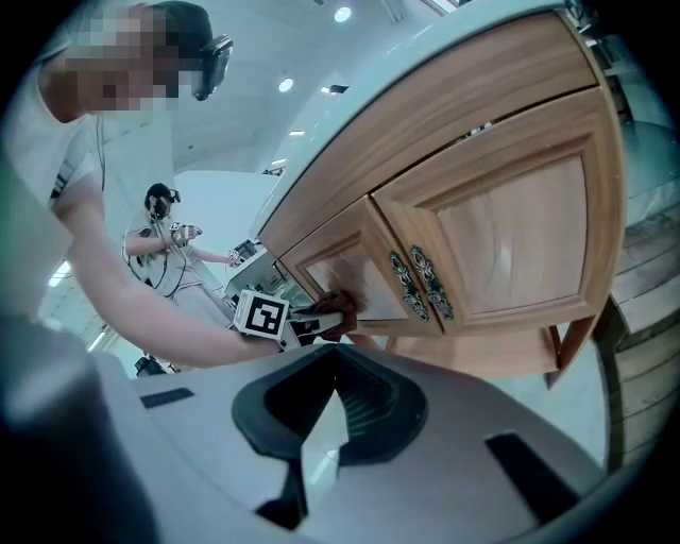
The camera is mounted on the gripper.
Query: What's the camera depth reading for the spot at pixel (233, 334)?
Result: Approximately 23.2 cm
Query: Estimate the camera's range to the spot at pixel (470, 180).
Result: Approximately 10.9 cm
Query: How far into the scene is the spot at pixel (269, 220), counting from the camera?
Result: Approximately 29.0 cm
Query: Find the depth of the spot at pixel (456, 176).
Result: Approximately 11.4 cm
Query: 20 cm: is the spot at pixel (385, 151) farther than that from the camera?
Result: No
